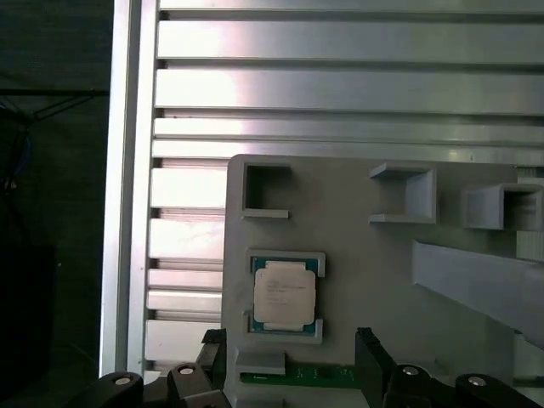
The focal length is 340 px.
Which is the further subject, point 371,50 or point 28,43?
point 28,43

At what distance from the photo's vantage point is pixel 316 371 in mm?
242

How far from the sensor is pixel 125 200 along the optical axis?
0.268m

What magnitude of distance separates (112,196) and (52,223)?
3.463 ft

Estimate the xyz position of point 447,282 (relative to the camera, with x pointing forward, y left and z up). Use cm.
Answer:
(20.2, -10.7, -4.5)

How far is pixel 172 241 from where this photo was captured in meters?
0.266

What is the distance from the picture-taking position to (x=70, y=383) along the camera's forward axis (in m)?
1.101

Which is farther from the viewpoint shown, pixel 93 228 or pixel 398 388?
pixel 93 228

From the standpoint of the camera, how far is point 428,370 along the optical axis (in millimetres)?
238

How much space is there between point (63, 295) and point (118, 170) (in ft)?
3.502

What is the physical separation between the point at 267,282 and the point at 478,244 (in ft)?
0.523

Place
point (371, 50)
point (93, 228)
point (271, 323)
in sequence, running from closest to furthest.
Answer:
point (271, 323) < point (371, 50) < point (93, 228)

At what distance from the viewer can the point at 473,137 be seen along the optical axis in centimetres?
25.9

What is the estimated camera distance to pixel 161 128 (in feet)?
0.883

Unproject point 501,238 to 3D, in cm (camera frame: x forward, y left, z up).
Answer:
(24.9, -17.2, -2.3)

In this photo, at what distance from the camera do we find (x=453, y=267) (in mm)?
194

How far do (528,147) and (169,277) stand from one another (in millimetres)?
296

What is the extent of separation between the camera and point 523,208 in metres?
0.222

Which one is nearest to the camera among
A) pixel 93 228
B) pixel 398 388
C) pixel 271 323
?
pixel 398 388

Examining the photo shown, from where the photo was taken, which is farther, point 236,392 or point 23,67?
point 23,67

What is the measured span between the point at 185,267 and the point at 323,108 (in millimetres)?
165

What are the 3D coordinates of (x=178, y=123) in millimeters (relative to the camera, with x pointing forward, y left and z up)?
(269, 74, 67)

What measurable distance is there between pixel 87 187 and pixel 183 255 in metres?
1.025
